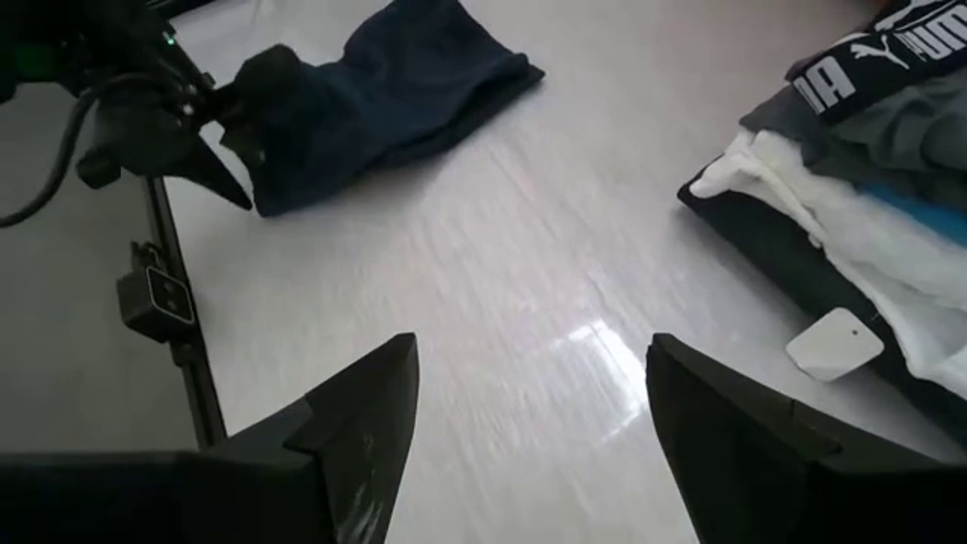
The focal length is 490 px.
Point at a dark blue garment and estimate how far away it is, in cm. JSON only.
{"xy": [384, 106], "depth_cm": 48.1}
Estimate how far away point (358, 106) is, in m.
0.46
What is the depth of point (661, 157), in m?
0.44
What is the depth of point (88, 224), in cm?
48.2
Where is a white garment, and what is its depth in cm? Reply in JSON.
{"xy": [901, 263], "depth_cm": 27.0}
